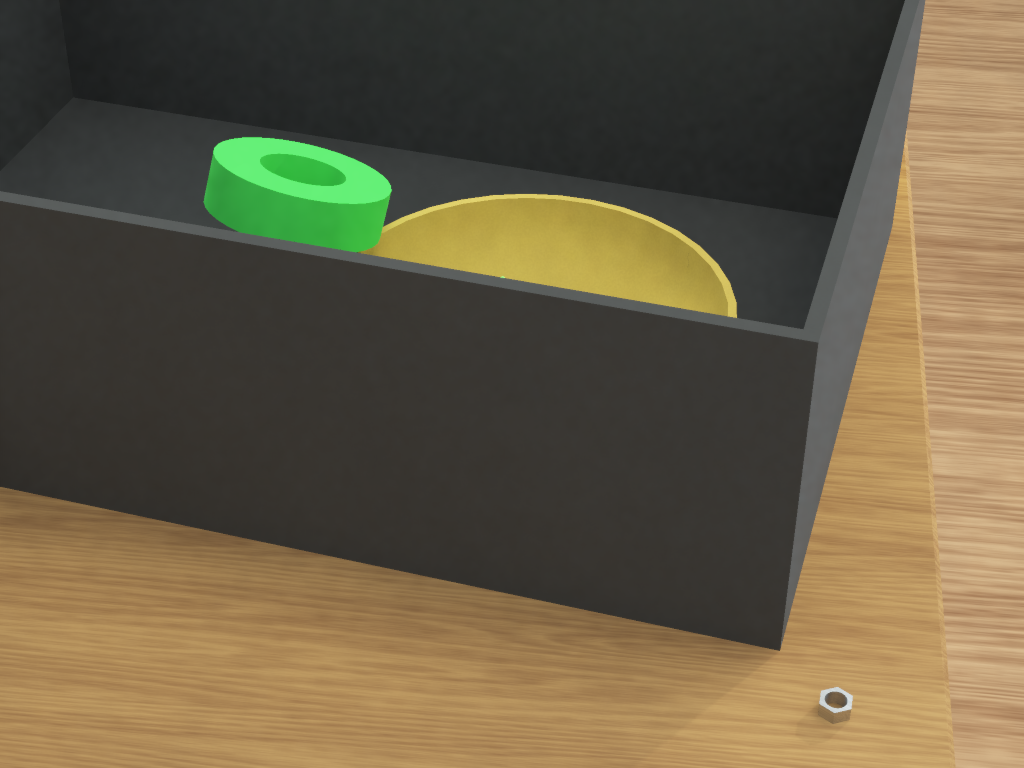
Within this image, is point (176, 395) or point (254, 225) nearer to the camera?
point (176, 395)

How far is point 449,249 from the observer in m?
0.738

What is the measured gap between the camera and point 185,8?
0.840 meters

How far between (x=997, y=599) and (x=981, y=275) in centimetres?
58.8

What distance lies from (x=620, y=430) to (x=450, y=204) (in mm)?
188

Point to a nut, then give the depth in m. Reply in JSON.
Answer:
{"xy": [836, 698], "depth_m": 0.589}

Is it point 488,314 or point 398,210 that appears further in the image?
point 398,210

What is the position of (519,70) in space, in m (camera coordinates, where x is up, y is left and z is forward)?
(0.132, -0.003, 0.809)

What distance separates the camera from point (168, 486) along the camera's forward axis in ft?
2.117

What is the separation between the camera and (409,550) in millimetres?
630

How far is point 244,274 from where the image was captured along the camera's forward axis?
582 millimetres

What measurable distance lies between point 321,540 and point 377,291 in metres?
0.107

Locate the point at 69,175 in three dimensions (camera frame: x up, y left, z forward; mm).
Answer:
(90, 191, 831)

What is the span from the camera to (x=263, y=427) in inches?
24.28

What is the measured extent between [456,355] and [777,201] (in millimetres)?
275

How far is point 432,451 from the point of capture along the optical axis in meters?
0.602

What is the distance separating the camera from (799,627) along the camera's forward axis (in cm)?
61.7

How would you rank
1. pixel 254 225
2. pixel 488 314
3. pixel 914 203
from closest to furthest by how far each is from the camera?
pixel 488 314 < pixel 254 225 < pixel 914 203
